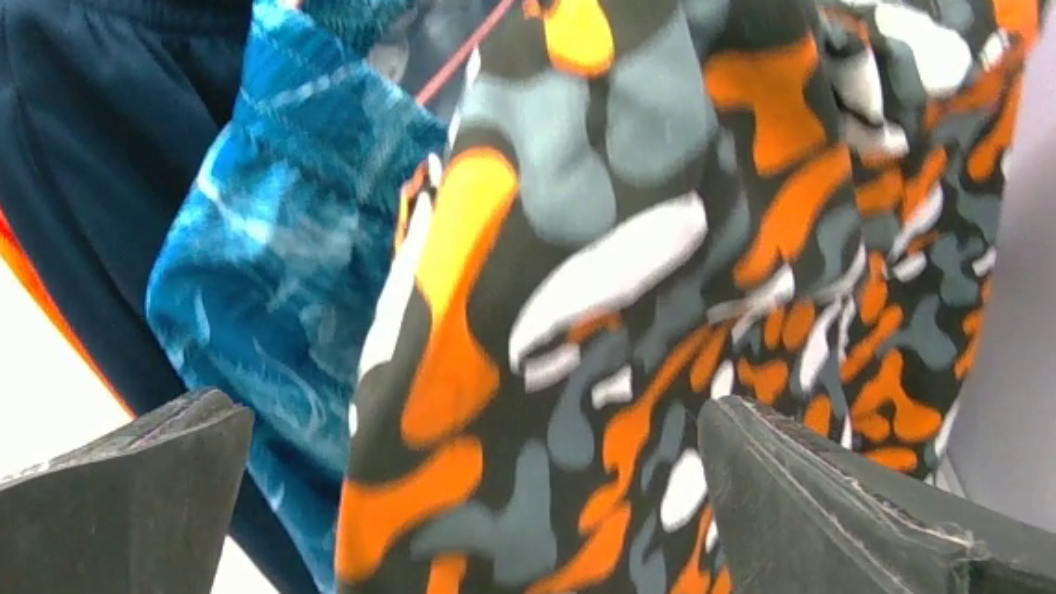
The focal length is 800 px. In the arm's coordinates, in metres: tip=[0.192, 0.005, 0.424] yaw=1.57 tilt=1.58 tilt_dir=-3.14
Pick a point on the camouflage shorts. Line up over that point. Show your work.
Camouflage shorts: pixel (596, 414)
Where the gripper would land: (476, 416)
Offset right in the picture ≈ 0.023 m
Offset up in the picture ≈ 0.011 m
Picture right, in the arm's axes = (cos(yaw), sin(yaw)) = (cos(1.57), sin(1.57)) = (0.001, 1.000)
Picture up, in the arm's axes = (-sin(yaw), cos(yaw)) = (-1.000, 0.001)
Move = offset right · picture right + offset up · picture up = 0.023 · (0.001, 1.000) + 0.011 · (-1.000, 0.001) = (-0.011, 0.023) m
Goal = tip + move = (0.192, 0.005) + (-0.011, 0.023) = (0.181, 0.028) m
Length of the move = √((-0.011)² + 0.023²) = 0.025 m
Already lined up (within 0.02 m)? 0.025 ≥ 0.02, so no
